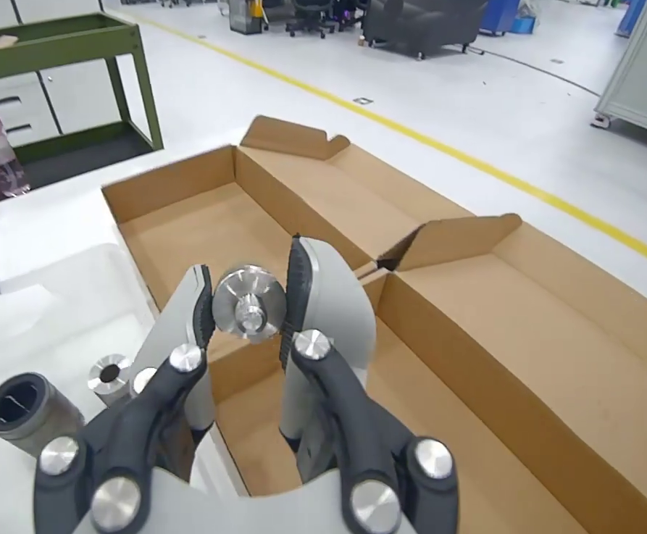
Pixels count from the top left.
**Measure the silver disc at pixel [249, 314] to the surface at [396, 335], straight line. Use millimeters. Roughly is fine. Reply in plain English.**
Going straight from the silver disc at pixel [249, 314] to the surface at [396, 335] covers 302 millimetres.

**How far away does the silver disc at pixel [249, 314] sit from the point where this was shot (millimeters)? Roughly is fine. Reply in plain English.**
The range from the camera to the silver disc at pixel [249, 314] is 107 millimetres.

**What is the depth value of the surface at [522, 153] (millimeters)? Roughly is fine. Reply in plain English.**
The depth of the surface at [522, 153] is 2199 millimetres.

**Estimate the camera's range to the surface at [124, 288]. Use millimeters. Roughly is fine. Reply in plain English.**
Relative to the camera, the surface at [124, 288] sits at a depth of 354 millimetres.

**how far away is the surface at [219, 109] from the camera in this shot
Use millimeters. Roughly is fine. Reply in plain English.**
Relative to the camera, the surface at [219, 109] sits at a depth of 2387 millimetres.

